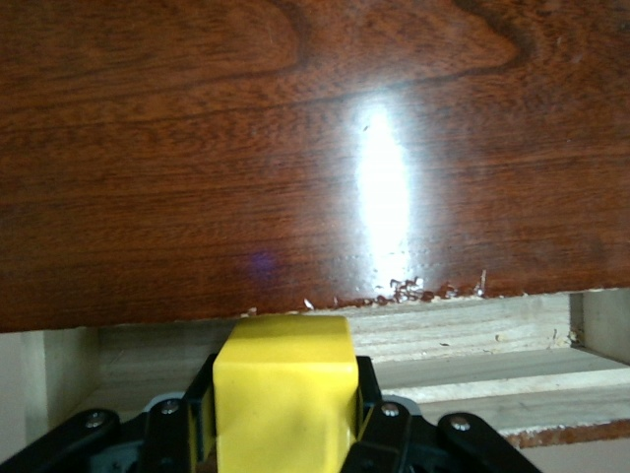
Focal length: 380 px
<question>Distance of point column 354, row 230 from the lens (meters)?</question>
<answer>0.146 m</answer>
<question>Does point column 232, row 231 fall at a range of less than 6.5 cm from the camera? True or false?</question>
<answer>False</answer>
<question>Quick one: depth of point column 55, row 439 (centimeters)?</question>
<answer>10.0 cm</answer>
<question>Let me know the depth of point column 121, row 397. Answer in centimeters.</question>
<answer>20.2 cm</answer>
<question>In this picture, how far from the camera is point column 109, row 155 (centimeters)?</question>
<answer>13.8 cm</answer>
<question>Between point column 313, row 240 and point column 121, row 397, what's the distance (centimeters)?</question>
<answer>14.5 cm</answer>
